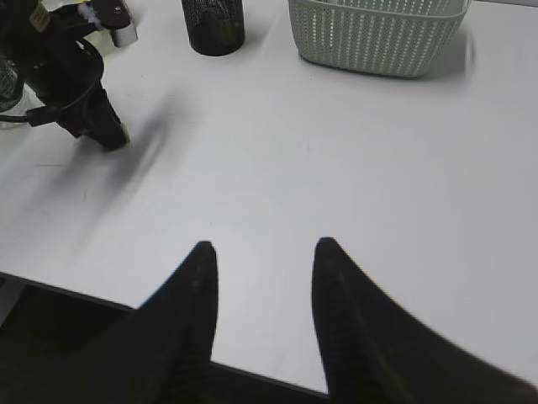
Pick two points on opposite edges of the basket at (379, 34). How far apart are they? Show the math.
Real size ≈ 17.4 cm
Edge pixels: (294, 39), (450, 39)
Apparent size = 450 − 294 = 156 px
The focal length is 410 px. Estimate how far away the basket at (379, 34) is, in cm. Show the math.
Depth = focal length × real size / apparent size = 410 × 17.4 / 156 = 45.7 cm
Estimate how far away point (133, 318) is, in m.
0.08
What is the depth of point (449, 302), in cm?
32.9
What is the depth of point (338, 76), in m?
0.50
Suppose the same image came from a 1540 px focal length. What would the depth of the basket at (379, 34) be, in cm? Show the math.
Depth = focal length × real size / apparent size = 1540 × 17.4 / 156 = 171.8 cm
